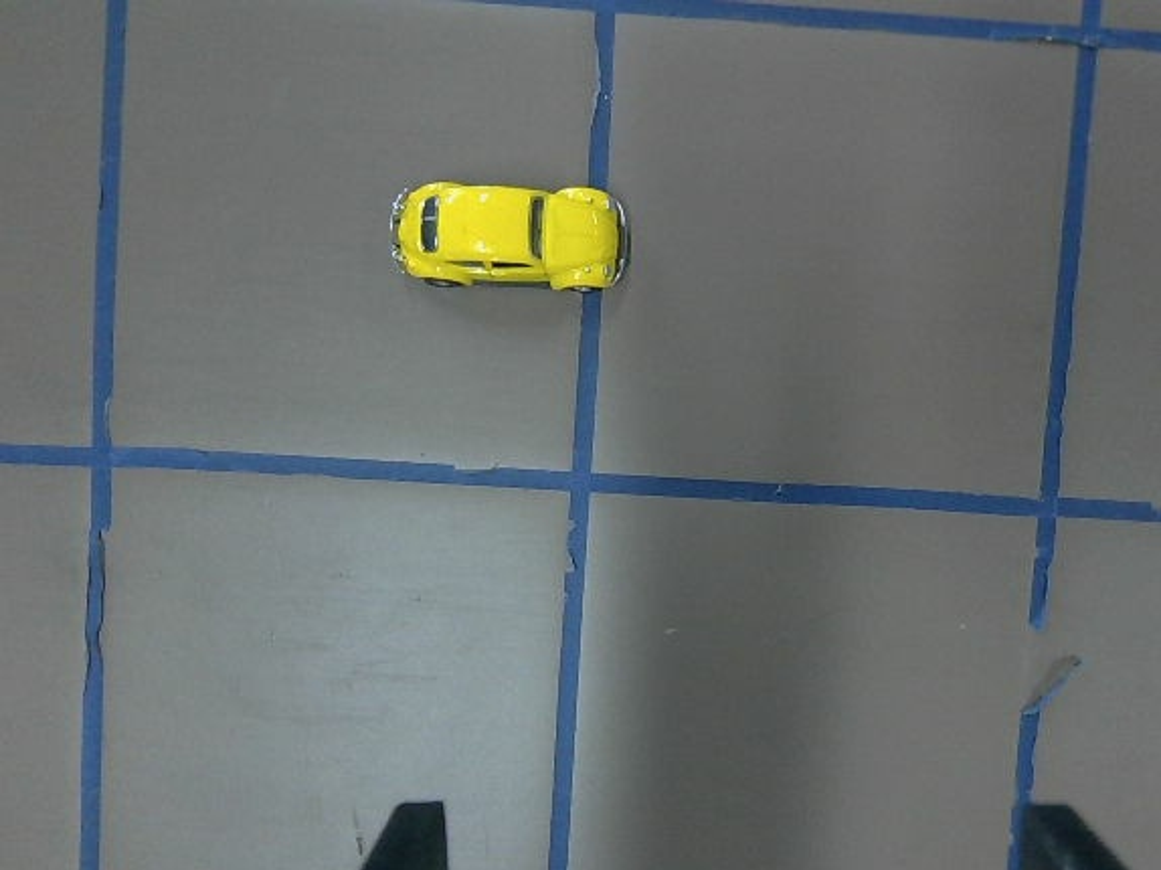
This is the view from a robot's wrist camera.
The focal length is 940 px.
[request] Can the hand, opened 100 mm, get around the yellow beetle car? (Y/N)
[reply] Y
